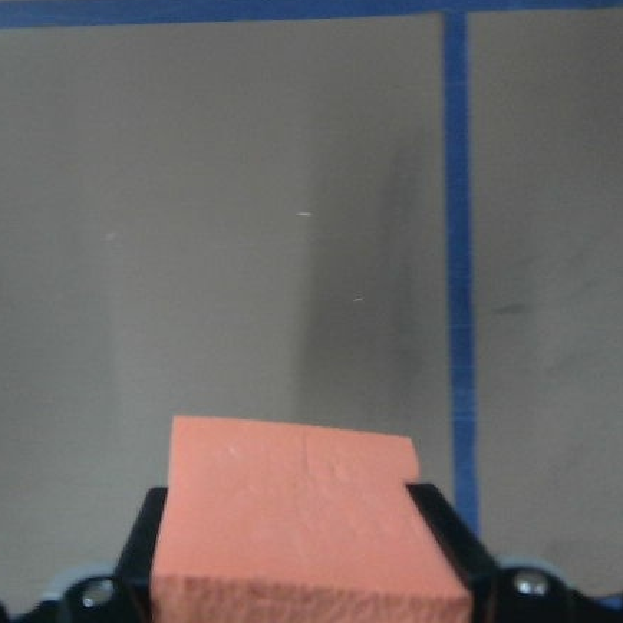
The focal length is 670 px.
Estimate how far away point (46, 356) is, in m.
0.26
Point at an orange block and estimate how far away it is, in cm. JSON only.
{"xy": [293, 523], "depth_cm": 13.7}
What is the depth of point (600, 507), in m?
0.27
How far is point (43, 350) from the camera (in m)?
0.26
